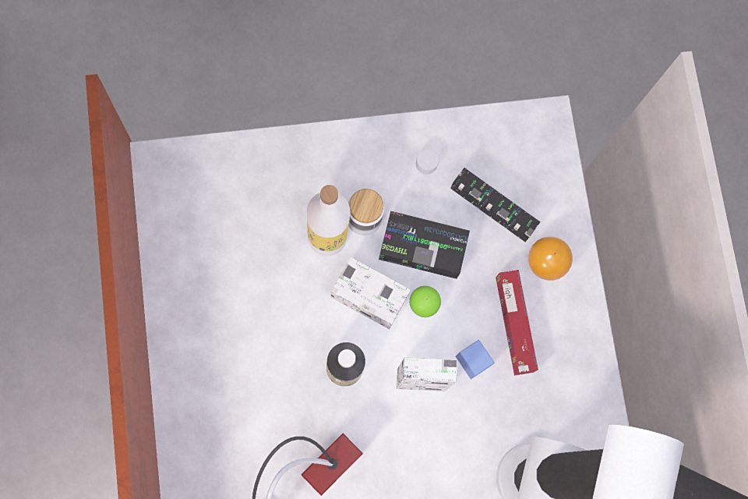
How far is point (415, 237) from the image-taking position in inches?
79.80

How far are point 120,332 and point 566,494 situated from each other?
0.738 meters

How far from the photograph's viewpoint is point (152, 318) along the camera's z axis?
79.44 inches

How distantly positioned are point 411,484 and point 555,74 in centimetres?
136.6

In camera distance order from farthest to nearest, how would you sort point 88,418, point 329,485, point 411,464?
point 88,418
point 411,464
point 329,485

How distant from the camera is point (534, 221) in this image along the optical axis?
2053 millimetres

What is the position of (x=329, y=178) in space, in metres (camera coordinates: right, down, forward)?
(-0.086, -0.137, 2.098)

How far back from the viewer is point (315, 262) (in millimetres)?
2059

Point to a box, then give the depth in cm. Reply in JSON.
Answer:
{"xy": [424, 245], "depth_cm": 202.4}

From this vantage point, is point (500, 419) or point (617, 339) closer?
point (500, 419)

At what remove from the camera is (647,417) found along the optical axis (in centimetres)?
250.1

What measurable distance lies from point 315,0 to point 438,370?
141.5cm

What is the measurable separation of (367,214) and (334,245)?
0.083m

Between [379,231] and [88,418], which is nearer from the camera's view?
[379,231]

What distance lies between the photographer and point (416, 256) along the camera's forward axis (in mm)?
2019

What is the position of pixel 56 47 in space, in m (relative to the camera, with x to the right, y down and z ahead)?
(-0.839, -0.532, 2.852)

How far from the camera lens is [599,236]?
2.716 m

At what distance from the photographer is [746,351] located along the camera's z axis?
75.60 inches
